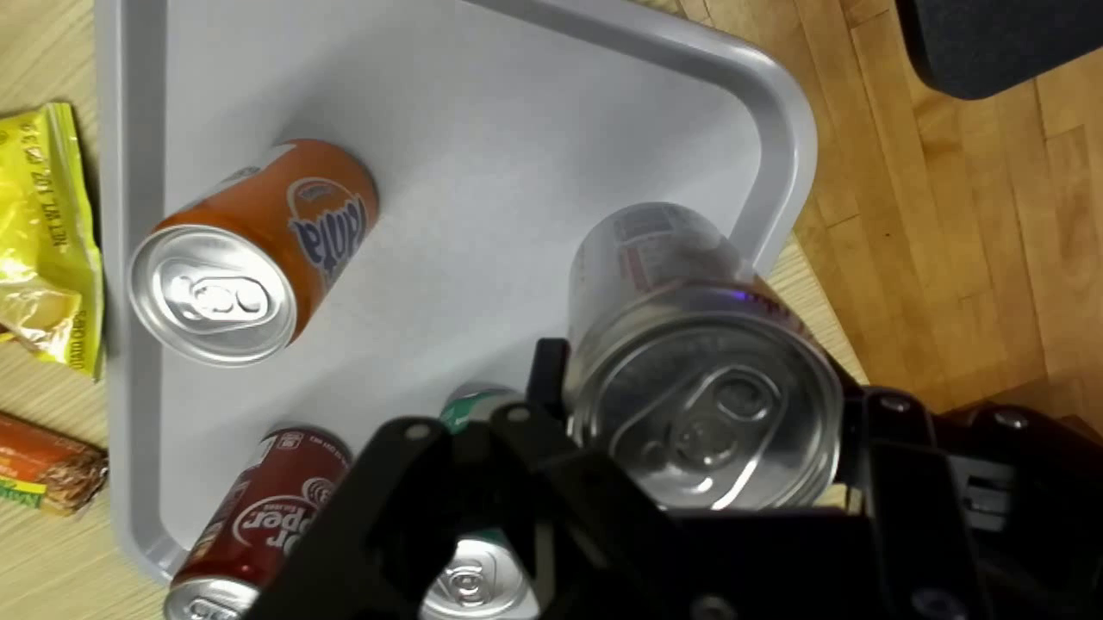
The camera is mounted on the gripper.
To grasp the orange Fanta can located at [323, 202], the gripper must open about 6 centimetres.
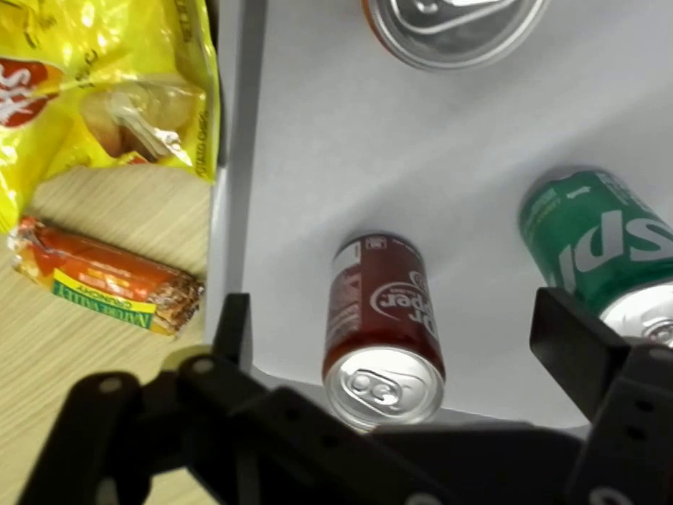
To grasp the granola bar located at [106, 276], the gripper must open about 4 centimetres.
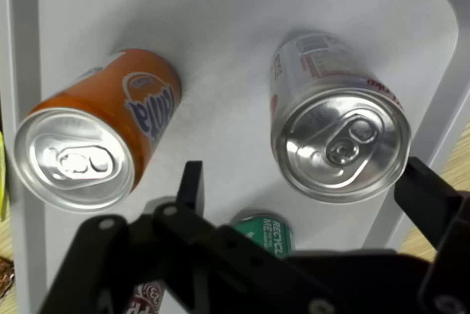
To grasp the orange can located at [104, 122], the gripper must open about 5 centimetres.
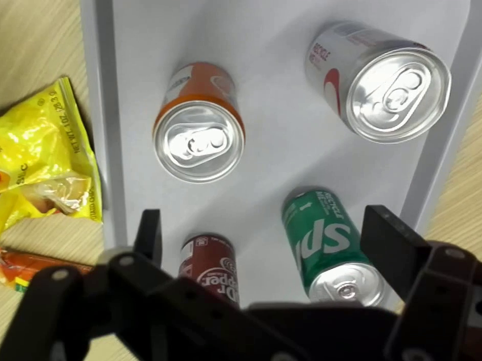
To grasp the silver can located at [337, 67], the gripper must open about 6 centimetres.
